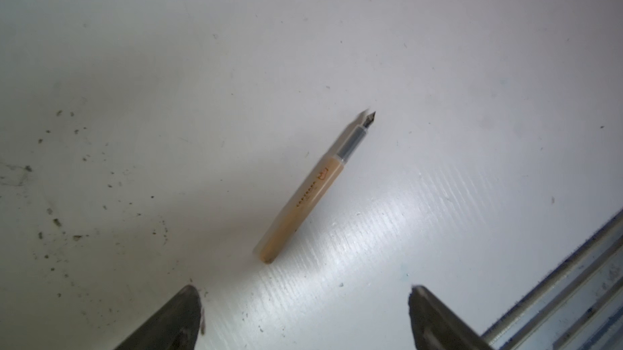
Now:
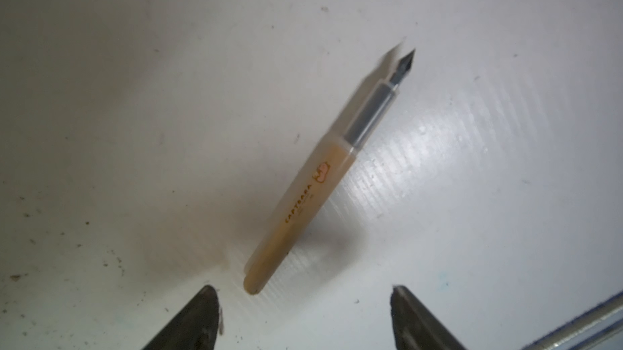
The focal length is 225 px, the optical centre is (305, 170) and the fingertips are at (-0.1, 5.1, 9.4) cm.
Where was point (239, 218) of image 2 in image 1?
[263, 203]
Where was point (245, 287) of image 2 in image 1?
[261, 255]
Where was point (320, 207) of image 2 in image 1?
[320, 197]
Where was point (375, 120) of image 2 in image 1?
[354, 146]
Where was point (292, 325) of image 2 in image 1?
[290, 303]
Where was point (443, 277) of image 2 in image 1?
[404, 268]
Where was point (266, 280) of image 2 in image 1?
[278, 251]
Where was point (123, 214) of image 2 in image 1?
[181, 192]
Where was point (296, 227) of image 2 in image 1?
[304, 210]
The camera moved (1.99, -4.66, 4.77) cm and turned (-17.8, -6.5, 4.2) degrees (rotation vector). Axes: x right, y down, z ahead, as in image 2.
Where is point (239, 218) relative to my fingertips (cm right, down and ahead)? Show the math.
In image 1: (263, 203)
Lens distortion: small
Corrected for the turn = (263, 203) rotated by (17.8, 6.5, -4.2) degrees = (289, 135)
Shift in y = 135 − 218 = -83 px
Pixels from centre = 135 − 170 = -35 px
Depth = (focal length × move down − pixels from centre × move ahead) ÷ shift = (225 × (-4.66) − (-35) × 4.77) ÷ (-83) = (-1048.5 − (-166.95)) ÷ (-83) = -881.55 ÷ (-83) = 10.6 cm
Right of the camera ≈ -3.1 cm
Down from the camera ≈ 2.1 cm
From the fingertips = (right, down, depth) − fingertips = (-3.1, 2.1, 10.6) − (-0.1, 5.1, 9.4) = (-3.0, -3.0, 1.2) cm
Between the fingers? no
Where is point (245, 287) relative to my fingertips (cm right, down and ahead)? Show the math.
In image 1: (261, 255)
Lens distortion: small
Corrected for the turn = (261, 255) rotated by (17.8, 6.5, -4.2) degrees = (293, 183)
Shift in y = 183 − 287 = -104 px
Pixels from centre = 183 − 170 = 13 px
Depth = (focal length × move down − pixels from centre × move ahead) ÷ shift = (225 × (-4.66) − 13 × 4.77) ÷ (-104) = (-1048.5 − 62.01) ÷ (-104) = -1110.51 ÷ (-104) = 10.7 cm
Right of the camera ≈ -2.9 cm
Down from the camera ≈ 5.2 cm
From the fingertips = (right, down, depth) − fingertips = (-2.9, 5.2, 10.7) − (-0.1, 5.1, 9.4) = (-2.8, 0.1, 1.3) cm
Between the fingers? maybe
